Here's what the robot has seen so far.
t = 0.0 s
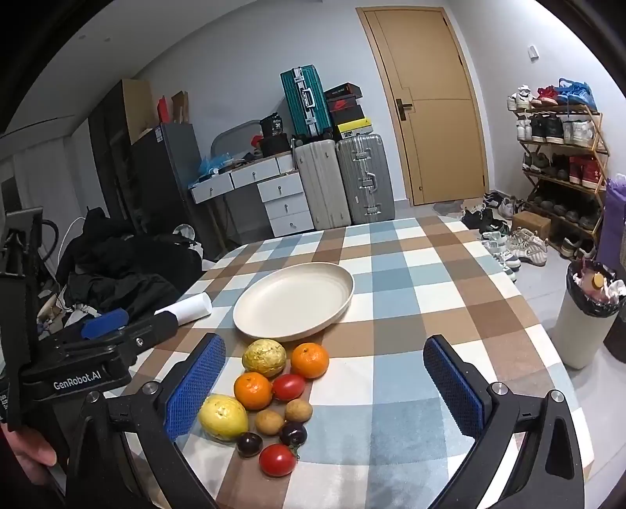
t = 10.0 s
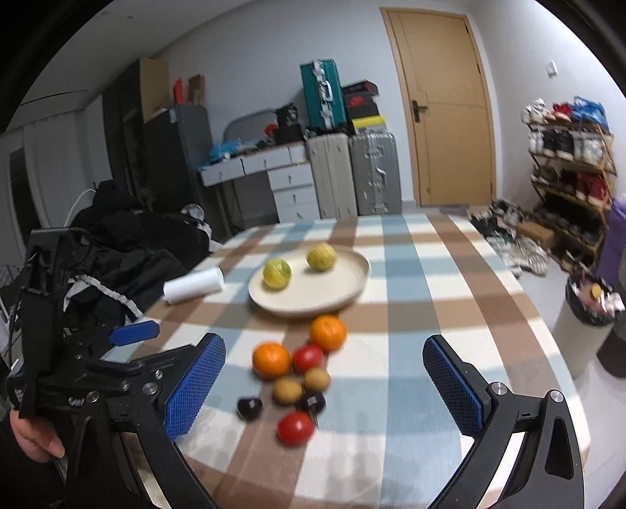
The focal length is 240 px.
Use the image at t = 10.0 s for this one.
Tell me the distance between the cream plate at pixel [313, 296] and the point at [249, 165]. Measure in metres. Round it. 1.76 meters.
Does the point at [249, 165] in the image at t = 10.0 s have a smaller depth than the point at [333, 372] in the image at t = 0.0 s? No.
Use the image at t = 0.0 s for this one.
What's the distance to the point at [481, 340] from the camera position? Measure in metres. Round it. 0.22 meters.
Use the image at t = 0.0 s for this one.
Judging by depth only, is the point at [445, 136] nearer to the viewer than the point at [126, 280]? No.
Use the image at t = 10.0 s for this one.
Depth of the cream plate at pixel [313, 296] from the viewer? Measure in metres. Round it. 0.37 meters.
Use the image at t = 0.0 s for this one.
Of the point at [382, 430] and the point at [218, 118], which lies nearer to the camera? The point at [382, 430].
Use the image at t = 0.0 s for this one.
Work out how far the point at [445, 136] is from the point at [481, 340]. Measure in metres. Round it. 2.41 meters.
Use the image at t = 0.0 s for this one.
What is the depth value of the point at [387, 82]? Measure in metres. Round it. 1.69 meters.
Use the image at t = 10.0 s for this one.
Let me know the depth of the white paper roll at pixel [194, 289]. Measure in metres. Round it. 0.41 meters.
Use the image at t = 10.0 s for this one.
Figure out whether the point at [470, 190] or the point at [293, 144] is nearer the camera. The point at [293, 144].
